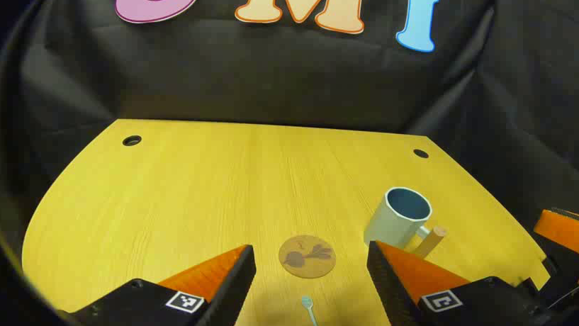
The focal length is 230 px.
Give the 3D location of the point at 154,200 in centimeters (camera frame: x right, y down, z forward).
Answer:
(-23.1, 7.5, 33.3)

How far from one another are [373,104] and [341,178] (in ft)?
1.188

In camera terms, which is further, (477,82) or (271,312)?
(477,82)

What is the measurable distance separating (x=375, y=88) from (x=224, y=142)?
1.603 ft

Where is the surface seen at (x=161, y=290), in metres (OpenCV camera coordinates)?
(-0.058, 0.063, 0.073)

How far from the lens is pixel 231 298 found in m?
0.093

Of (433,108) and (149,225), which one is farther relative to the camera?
(433,108)

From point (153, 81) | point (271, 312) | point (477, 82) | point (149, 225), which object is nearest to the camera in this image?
point (271, 312)

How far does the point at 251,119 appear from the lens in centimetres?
64.5

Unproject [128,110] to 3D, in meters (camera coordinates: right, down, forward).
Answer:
(-0.479, -0.164, 0.528)

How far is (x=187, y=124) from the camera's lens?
577mm

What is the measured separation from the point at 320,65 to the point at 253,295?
611 mm

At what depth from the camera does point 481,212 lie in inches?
15.79

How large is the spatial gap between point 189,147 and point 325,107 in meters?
0.410

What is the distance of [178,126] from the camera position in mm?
561

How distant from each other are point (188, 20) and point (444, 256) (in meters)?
0.795

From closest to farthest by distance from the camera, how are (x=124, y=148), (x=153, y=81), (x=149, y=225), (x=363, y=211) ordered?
(x=149, y=225) → (x=363, y=211) → (x=124, y=148) → (x=153, y=81)

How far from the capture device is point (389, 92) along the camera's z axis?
2.145 ft

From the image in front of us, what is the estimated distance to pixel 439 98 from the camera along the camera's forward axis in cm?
70.0

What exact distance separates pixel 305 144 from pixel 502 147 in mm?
711

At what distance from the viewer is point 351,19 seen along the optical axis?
0.490 metres

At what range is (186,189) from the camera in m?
0.372

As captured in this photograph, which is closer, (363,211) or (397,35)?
(363,211)
